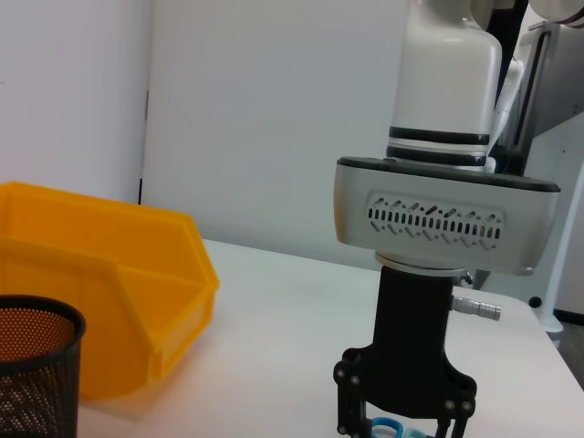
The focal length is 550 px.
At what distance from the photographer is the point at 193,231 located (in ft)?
1.664

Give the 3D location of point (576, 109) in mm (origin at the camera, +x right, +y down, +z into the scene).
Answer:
(952, -370, 1844)

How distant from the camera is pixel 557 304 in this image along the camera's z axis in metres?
2.778

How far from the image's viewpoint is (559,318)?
278.9cm

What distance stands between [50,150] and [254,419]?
0.400m

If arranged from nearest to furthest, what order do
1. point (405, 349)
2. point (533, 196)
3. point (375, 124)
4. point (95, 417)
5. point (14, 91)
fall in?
point (533, 196) < point (405, 349) < point (95, 417) < point (14, 91) < point (375, 124)

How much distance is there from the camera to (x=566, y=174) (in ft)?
6.244

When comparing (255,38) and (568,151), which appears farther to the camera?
(568,151)

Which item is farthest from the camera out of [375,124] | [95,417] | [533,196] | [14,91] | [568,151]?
[568,151]

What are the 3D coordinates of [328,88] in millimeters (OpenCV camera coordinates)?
(59, -189, 793)

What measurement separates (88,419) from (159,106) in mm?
552

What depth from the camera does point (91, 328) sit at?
0.395 metres

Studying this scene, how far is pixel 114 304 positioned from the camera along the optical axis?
0.383 metres

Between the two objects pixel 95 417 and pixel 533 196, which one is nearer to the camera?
pixel 533 196

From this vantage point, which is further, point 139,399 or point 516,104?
point 516,104

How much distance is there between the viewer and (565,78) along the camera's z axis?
183.3 cm

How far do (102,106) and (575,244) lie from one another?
2558 mm

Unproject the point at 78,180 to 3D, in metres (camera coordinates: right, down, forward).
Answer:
(-0.266, -0.053, 0.718)

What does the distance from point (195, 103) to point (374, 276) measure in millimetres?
368

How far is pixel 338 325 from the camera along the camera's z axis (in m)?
0.612

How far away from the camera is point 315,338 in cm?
57.5

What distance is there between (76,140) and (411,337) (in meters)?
0.531

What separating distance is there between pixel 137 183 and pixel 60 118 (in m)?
0.241
